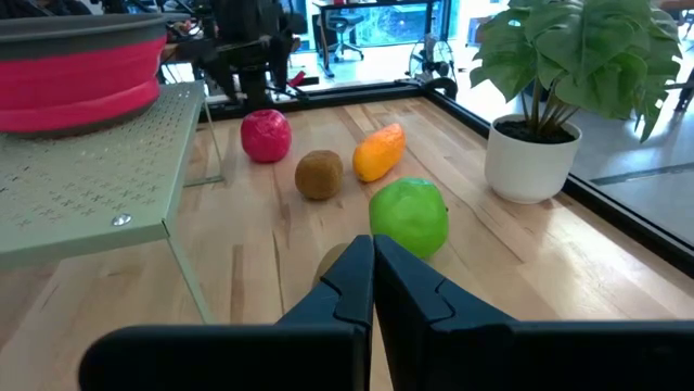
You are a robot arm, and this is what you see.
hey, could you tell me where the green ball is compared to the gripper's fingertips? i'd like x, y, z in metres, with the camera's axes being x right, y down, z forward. (0.045, -0.002, 0.200)
